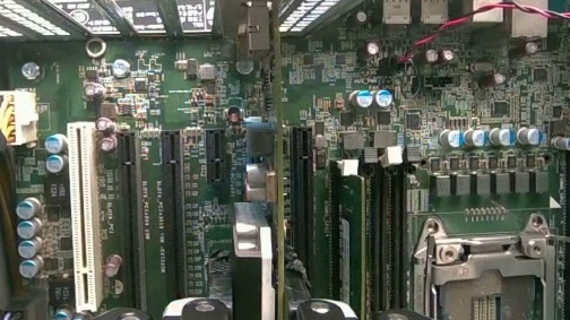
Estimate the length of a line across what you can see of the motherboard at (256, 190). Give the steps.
Real span ≈ 27.4 cm
Edges: (17, 187), (563, 196)
Span in pixels = sqrt((563 - 17)^2 + (196 - 187)^2) = 546 px
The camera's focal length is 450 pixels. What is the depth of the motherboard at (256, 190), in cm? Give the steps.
Distance from the camera = focal length * real span / span in pixels = 450 * 27.4 / 546 = 22.6 cm
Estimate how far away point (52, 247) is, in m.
0.211
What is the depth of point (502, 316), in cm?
22.7
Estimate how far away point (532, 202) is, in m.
0.227
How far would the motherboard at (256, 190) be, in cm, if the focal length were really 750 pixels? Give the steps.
Distance from the camera = focal length * real span / span in pixels = 750 * 27.4 / 546 = 37.6 cm
